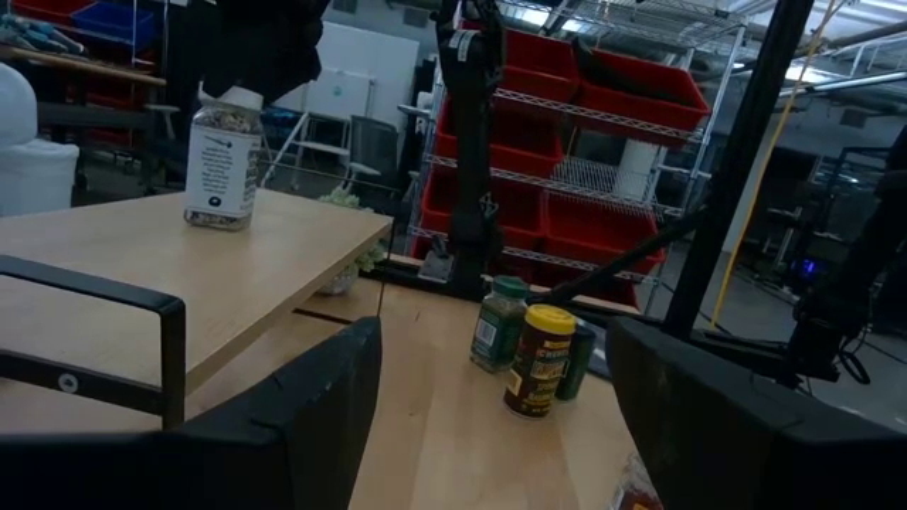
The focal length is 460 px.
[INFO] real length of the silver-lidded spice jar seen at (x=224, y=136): 99 millimetres
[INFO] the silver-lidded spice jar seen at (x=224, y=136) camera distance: 317 millimetres
